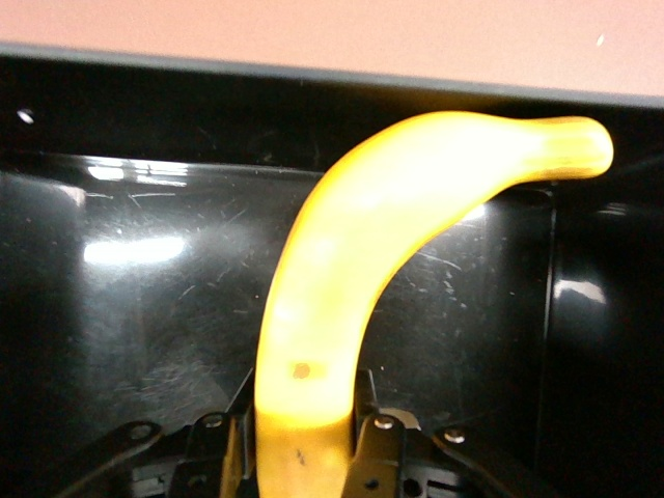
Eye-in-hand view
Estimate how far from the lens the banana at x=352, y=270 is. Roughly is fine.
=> Looks like 11 centimeters.
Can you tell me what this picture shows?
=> A robot gripper holds a bright yellow banana, possibly a toy, over a shiny black tray or box.
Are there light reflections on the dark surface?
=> Yes, bright white reflections show on it.
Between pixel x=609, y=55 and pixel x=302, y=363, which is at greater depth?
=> Pixel x=609, y=55, I'd say.
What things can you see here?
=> A yellow banana, black gripper fingers, a glossy black tray and a pinkish surface.
